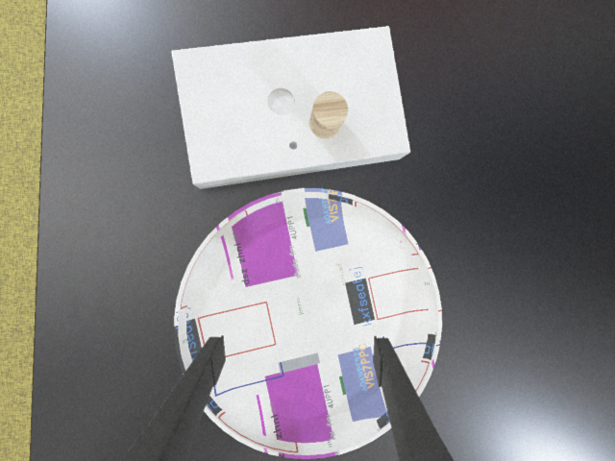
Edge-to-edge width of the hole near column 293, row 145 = 0.5 cm
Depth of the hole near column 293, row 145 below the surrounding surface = 0.5 cm
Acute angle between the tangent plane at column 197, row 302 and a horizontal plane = 27°
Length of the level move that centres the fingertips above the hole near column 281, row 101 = 14.0 cm
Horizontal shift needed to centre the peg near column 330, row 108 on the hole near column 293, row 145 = 2.4 cm
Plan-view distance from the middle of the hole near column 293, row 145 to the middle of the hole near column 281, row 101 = 2.8 cm
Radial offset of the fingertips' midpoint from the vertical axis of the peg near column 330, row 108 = 12.9 cm
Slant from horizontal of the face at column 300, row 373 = 0°
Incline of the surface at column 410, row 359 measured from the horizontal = 26°
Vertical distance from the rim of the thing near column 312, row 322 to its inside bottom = 1.4 cm
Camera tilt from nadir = 5°
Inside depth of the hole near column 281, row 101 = 0.3 cm
